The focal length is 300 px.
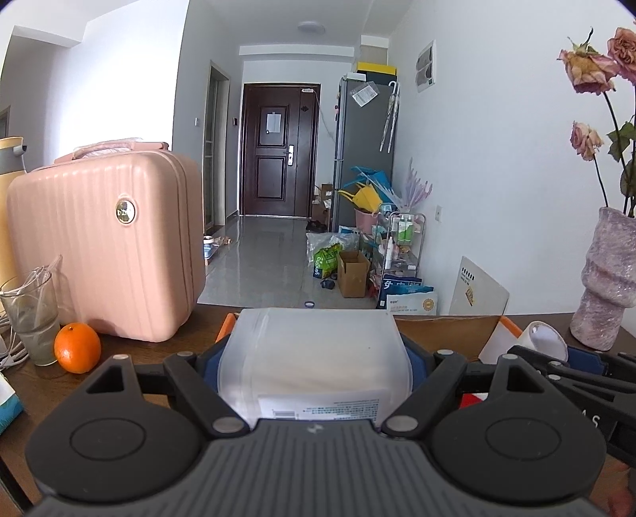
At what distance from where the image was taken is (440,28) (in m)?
1.37

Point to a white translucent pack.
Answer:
[318, 342]

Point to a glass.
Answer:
[31, 314]

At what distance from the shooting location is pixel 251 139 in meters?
4.22

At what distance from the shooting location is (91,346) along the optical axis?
26.3cm

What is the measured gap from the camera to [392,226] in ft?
6.00

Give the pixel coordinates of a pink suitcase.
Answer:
(107, 246)

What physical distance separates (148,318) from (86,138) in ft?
9.85

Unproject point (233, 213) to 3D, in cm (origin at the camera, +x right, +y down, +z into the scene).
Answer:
(-129.6, -80.7, 449.0)

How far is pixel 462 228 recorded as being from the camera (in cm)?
136.3

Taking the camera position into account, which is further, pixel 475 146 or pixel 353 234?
pixel 353 234

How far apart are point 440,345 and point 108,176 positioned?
0.42 metres

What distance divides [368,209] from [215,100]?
2.55 metres

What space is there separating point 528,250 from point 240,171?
4.27m

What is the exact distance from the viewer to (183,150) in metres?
2.47

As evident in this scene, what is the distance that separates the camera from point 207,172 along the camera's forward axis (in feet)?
10.95

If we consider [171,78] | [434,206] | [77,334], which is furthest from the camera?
[171,78]

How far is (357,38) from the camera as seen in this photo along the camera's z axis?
9.808ft

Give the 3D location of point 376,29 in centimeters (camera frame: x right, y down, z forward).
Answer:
(67.2, -264.8, 251.6)

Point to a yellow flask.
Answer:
[6,180]

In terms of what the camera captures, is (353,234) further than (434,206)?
Yes
